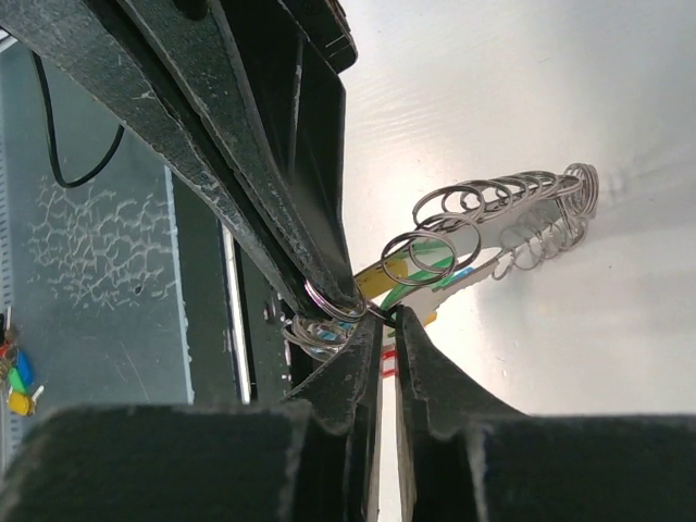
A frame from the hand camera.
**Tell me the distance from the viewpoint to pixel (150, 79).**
10.9 centimetres

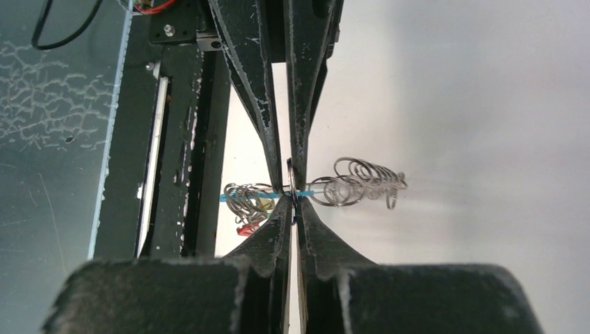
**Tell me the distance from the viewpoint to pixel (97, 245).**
36.5 centimetres

